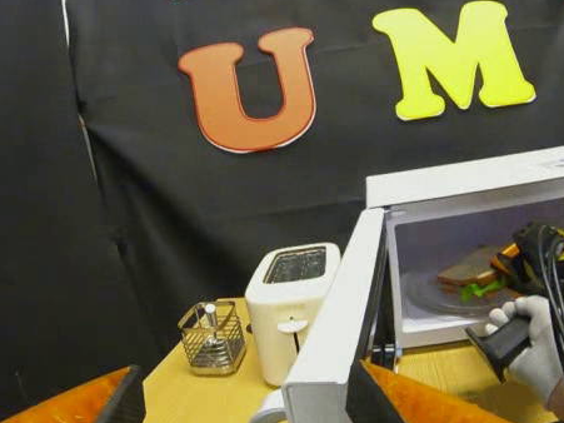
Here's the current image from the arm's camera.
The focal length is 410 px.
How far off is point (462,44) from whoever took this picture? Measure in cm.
Roughly 75.8 cm
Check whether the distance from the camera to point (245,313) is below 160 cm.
Yes
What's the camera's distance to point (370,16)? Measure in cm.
Roughly 77.7 cm
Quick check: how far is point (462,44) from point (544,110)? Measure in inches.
Roughly 10.0 in
